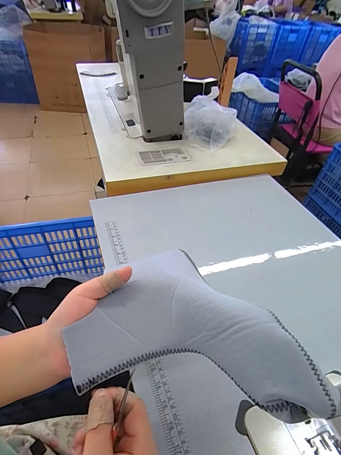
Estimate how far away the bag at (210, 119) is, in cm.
80.9
